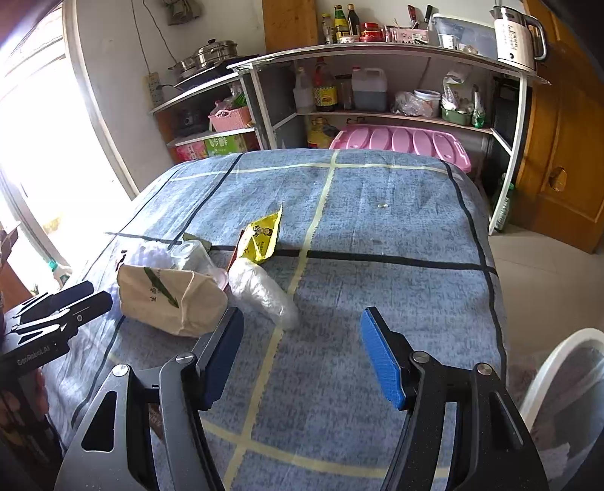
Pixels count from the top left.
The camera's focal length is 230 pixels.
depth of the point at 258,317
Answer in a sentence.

The camera depth at the point at 258,317 is 0.165 m.

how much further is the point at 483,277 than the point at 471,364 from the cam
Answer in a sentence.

Taking the point at 471,364 as the reference, the point at 483,277 is farther away by 0.041 m.

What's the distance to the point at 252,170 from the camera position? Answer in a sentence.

The range from the camera to the point at 252,170 is 0.334 m.

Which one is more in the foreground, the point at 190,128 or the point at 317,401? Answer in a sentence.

When the point at 190,128 and the point at 317,401 are compared by distance to the camera, the closer is the point at 317,401.

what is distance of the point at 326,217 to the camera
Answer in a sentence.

The camera sees the point at 326,217 at a depth of 0.229 m.

